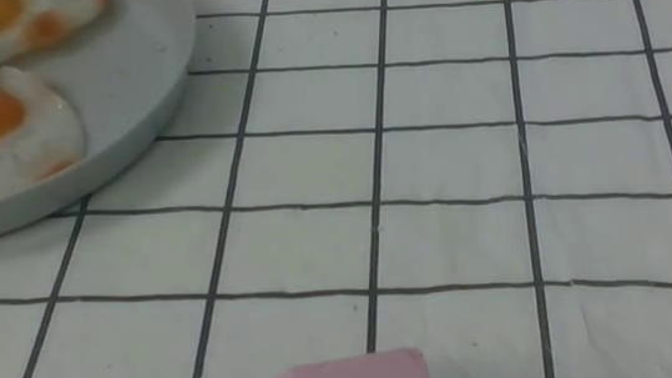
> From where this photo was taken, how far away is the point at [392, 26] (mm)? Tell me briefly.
Around 435 millimetres.
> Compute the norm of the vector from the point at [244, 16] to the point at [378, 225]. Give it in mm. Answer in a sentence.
They're about 138 millimetres apart.
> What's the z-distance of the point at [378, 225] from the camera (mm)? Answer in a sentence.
Its depth is about 347 millimetres.
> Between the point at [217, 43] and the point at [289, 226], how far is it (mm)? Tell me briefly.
Around 114 millimetres.
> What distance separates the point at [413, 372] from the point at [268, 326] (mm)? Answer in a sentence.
I'd say 77 millimetres.
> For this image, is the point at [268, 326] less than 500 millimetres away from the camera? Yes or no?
Yes.
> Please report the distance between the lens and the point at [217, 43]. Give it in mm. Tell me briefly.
437 millimetres, roughly.
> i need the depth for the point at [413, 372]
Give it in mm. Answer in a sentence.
It's 251 millimetres away.
